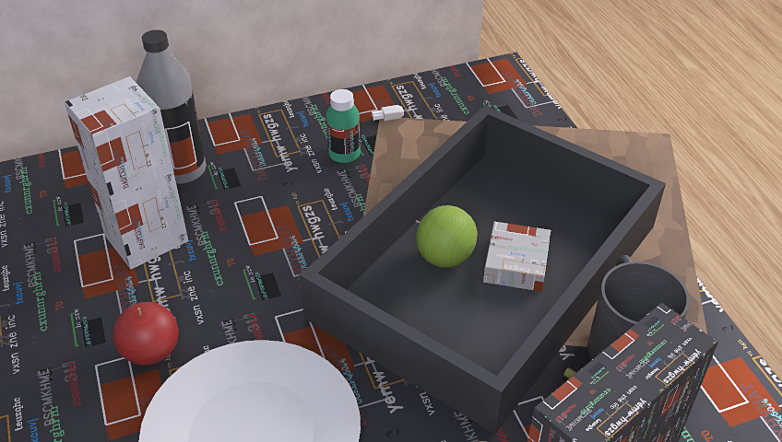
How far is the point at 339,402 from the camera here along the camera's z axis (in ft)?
3.215

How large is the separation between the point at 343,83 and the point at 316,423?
2.479 feet

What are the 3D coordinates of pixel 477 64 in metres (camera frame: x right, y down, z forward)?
(0.133, -0.241, 1.438)

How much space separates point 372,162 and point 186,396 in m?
0.435

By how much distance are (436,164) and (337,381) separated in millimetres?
315

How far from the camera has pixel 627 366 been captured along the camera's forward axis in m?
0.748

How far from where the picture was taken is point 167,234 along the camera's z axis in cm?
113.5

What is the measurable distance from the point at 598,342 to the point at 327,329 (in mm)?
300

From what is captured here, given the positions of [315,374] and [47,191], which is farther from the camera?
[47,191]

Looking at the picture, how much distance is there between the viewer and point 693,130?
101.38 inches

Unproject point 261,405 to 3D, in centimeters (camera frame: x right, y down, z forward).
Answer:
(-13.7, 19.6, 98.7)

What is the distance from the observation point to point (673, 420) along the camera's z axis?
81.0 cm

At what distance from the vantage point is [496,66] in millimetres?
1434

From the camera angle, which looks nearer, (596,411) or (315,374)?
(596,411)

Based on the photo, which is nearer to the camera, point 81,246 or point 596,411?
point 596,411

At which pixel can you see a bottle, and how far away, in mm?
(343, 127), 1230 mm

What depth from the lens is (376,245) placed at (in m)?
1.121

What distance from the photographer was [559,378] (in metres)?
1.018
